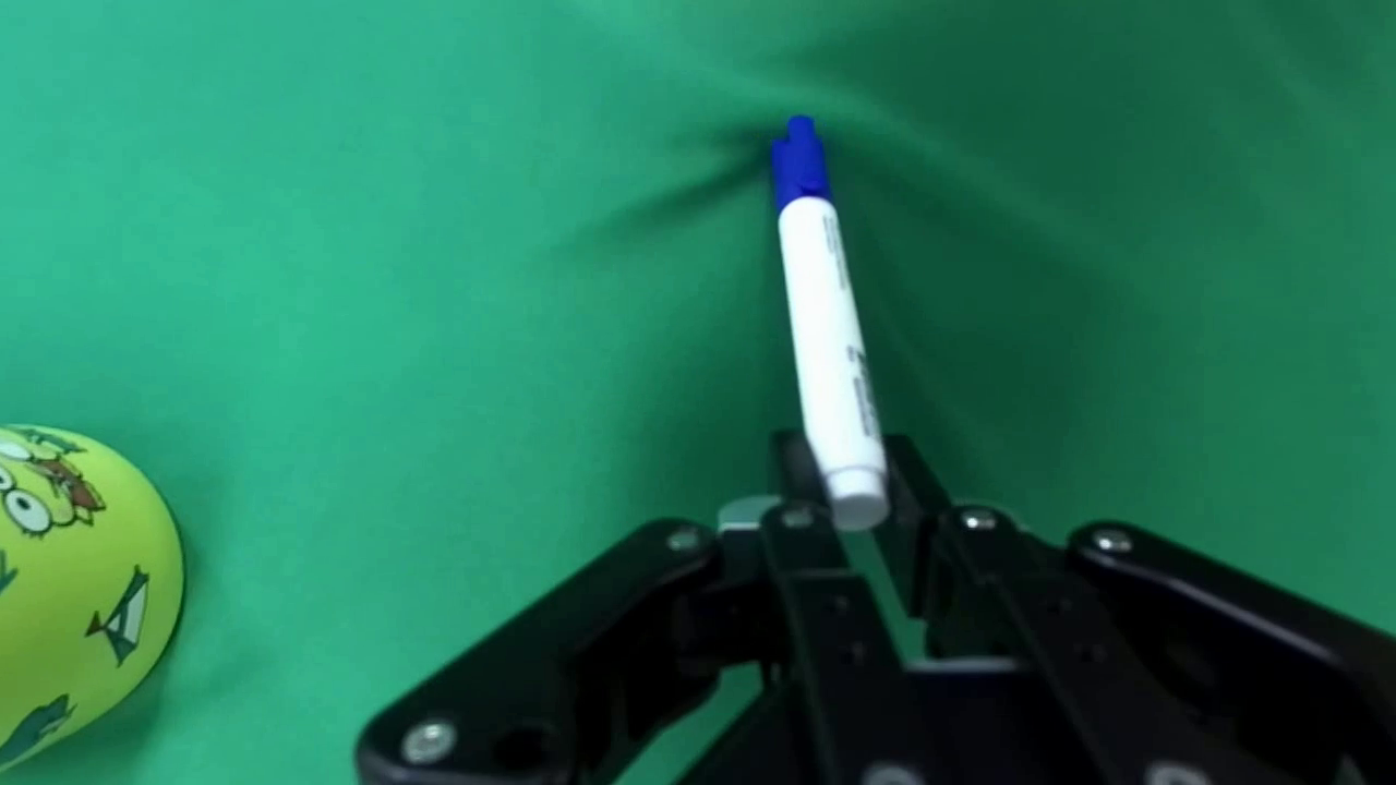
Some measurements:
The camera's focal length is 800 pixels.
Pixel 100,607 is 0.036 m above the tabletop.
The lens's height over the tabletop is 0.233 m.
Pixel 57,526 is 0.046 m above the tabletop.
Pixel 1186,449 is 0.000 m above the tabletop.
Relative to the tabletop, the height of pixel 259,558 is 0.000 m.
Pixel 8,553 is 0.062 m above the tabletop.
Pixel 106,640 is 0.032 m above the tabletop.
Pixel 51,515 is 0.046 m above the tabletop.
